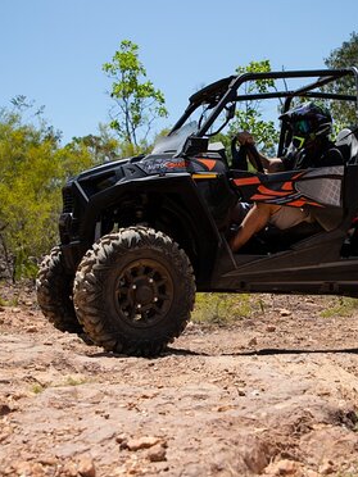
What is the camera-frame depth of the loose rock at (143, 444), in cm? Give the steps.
Opposite edges: (124, 446), (161, 440)
Actual size parallel to the image plane ≈ 14.6 cm
Apparent size = √((161 − 124)² + (446 − 440)²) = 37 px
Focal length ≈ 760 px
Depth = focal length × actual size / apparent size = 760 × 14.6 / 37 = 299.9 cm
